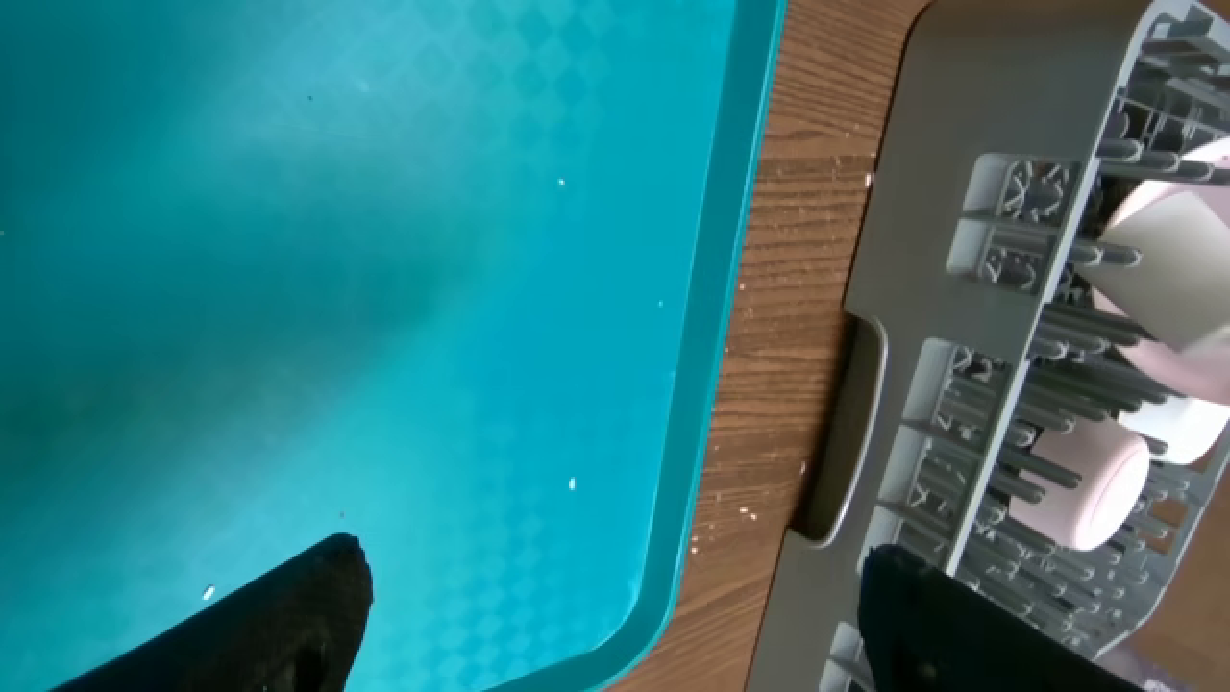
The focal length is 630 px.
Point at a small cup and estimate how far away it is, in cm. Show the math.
Position in the image: (1079, 516)
Opposite edges: (1052, 539), (1110, 422)
Span in pixels = √((1110 − 1052)² + (539 − 422)²) = 131 px
True span ≈ 9.6 cm
Depth = focal length × true span ÷ span in pixels = 630 × 9.6 ÷ 131 = 46.2 cm
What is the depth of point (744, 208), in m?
0.28
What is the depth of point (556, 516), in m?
0.30
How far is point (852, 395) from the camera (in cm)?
38.4
